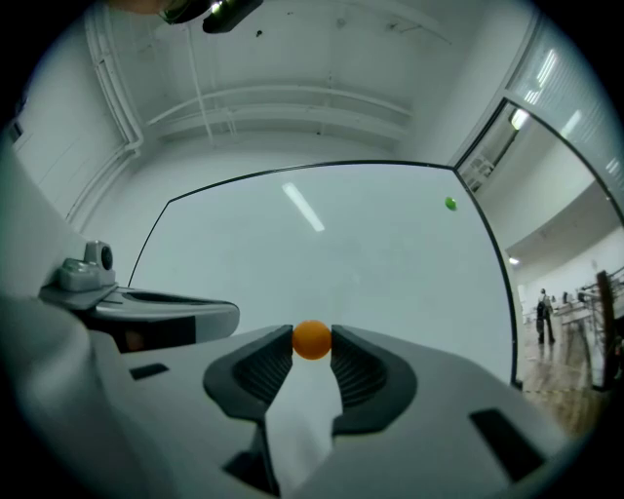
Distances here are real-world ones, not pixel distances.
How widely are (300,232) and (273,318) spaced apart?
17.0 centimetres

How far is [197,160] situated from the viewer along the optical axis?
131.3cm

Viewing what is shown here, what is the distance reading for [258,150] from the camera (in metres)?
1.434

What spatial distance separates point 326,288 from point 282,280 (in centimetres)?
8.0

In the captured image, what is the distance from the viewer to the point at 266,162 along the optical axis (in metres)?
1.352

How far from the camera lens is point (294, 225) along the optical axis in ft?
1.011

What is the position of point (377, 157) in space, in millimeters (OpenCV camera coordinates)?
(849, -1212, 1662)

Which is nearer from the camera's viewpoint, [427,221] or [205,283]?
[427,221]

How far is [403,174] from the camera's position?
0.325m

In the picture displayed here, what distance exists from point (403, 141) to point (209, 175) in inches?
92.90

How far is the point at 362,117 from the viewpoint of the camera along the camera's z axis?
137.0 centimetres

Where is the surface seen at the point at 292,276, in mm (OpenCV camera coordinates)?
(-36, 48, 258)

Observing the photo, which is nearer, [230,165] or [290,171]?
[290,171]

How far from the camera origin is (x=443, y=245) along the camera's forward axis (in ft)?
0.750

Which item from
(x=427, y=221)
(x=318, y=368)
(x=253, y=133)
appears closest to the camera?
(x=318, y=368)

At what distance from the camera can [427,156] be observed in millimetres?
1142

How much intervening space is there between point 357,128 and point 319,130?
0.543 meters

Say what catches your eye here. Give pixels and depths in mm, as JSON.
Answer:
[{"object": "orange magnet", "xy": [313, 339], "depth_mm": 98}]
